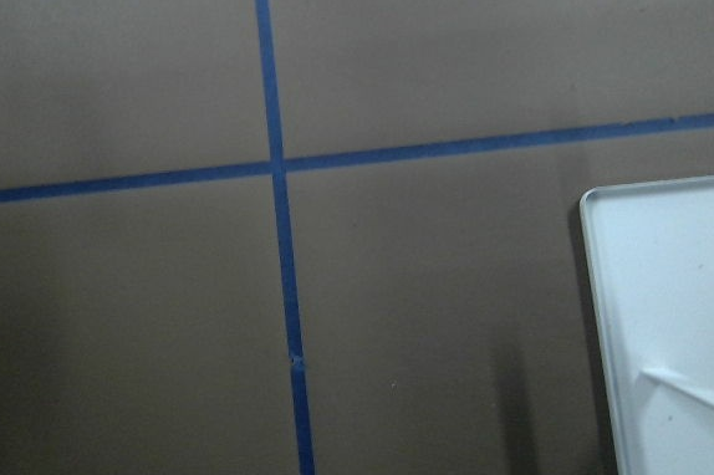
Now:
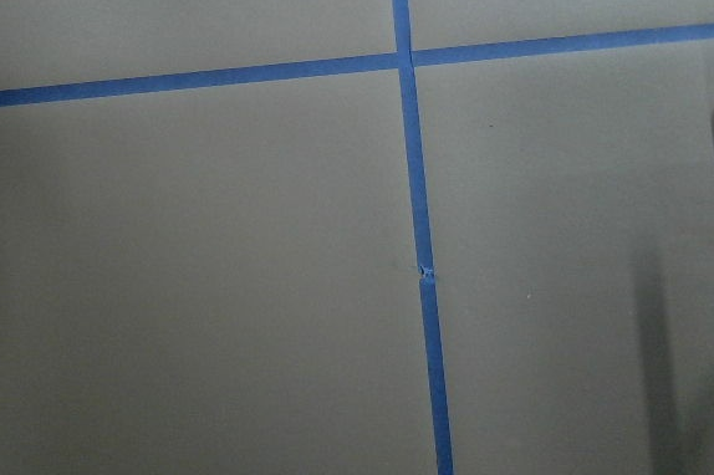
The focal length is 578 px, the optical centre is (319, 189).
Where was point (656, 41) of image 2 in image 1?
[509, 146]
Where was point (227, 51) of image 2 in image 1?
[124, 162]
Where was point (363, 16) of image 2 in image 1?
[242, 129]
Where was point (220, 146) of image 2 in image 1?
[116, 244]
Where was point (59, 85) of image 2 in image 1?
out of view
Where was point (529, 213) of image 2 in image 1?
[392, 306]
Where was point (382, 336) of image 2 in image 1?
[255, 421]
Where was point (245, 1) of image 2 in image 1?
[141, 119]
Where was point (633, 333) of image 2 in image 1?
[495, 425]
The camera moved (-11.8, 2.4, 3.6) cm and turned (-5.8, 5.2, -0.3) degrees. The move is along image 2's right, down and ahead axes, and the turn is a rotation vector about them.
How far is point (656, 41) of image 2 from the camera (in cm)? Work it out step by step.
In image 1: (509, 146)
Lens distortion: small
With the camera's turn undone = (509, 146) rotated by (5.8, -5.2, 0.3) degrees = (455, 89)
Shift in x = 455 - 656 = -201 px
Pixels from centre = 455 - 319 = 136 px
Depth = (focal length * move right - pixels from centre * move ahead) / shift = (578 * (-11.8) - 136 * 3.6) / (-201) = (-6820.4 - 489.6) / (-201) = -7310 / (-201) = 36.4 cm
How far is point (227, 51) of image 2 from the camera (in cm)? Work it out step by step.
In image 1: (124, 162)
Lens distortion: small
With the camera's turn undone = (124, 162) rotated by (5.8, -5.2, 0.3) degrees = (61, 100)
Shift in x = 61 - 227 = -166 px
Pixels from centre = 61 - 319 = -258 px
Depth = (focal length * move right - pixels from centre * move ahead) / shift = (578 * (-11.8) - (-258) * 3.6) / (-166) = (-6820.4 - (-928.8)) / (-166) = -5891.6 / (-166) = 35.5 cm
